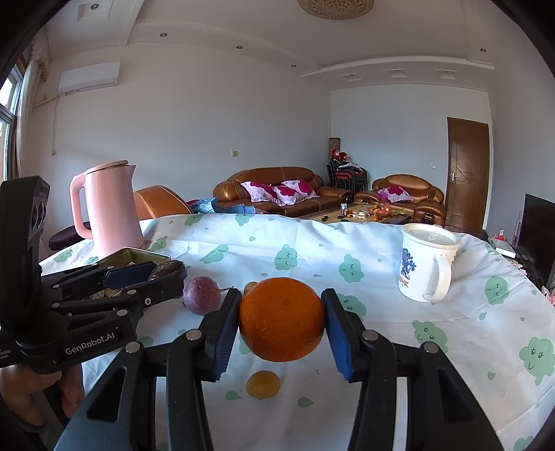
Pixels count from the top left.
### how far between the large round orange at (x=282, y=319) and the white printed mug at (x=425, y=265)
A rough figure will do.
0.24 metres

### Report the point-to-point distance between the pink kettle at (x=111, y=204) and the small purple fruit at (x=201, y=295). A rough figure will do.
0.34 metres

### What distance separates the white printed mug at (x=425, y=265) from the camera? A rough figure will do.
0.23 metres

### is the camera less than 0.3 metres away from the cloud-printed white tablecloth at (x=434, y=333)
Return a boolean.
true

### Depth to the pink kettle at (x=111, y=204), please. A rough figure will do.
0.36 metres

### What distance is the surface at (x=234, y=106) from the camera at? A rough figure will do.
2.64 metres

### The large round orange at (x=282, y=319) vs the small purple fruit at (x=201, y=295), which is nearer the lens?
the large round orange

